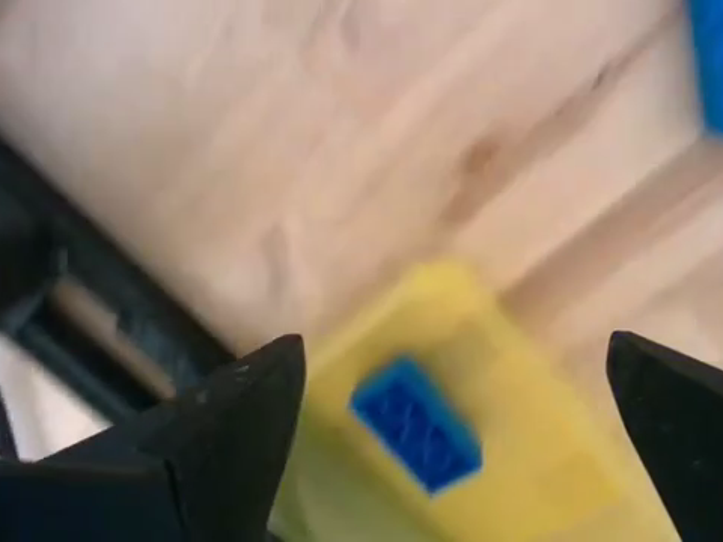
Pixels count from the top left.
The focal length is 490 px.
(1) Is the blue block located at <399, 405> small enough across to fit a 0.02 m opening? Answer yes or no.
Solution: no
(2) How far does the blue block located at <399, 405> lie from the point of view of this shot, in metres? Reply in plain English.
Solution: Roughly 0.233 m.
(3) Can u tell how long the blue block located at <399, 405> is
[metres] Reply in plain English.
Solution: It's about 0.065 m long.
